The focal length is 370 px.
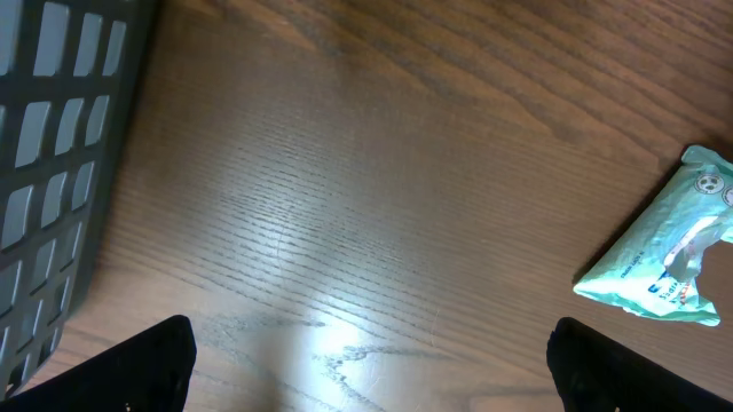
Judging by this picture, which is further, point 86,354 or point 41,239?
point 86,354

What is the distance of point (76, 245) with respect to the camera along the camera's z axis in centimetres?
21.4

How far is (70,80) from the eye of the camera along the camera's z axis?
0.151 metres

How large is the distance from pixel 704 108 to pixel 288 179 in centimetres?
28.1

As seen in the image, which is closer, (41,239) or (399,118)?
(41,239)

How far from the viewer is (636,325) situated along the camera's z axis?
291 mm

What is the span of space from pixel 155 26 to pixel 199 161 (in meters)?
0.084

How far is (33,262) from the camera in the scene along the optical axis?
0.574ft

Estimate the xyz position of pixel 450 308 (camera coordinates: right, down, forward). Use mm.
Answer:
(61, 77, 281)

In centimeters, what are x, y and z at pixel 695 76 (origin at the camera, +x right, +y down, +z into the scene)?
(21.1, -8.5, 23.9)

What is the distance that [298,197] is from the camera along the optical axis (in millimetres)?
254

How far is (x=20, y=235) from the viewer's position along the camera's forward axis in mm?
156

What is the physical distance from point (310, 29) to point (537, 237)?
20.8cm

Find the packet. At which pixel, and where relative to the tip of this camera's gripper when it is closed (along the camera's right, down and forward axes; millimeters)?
[664,259], offset (190, 0, 140)

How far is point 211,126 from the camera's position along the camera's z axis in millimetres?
239

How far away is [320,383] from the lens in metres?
0.298

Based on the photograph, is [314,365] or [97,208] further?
[314,365]

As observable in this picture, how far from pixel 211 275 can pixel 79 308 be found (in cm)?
10.5
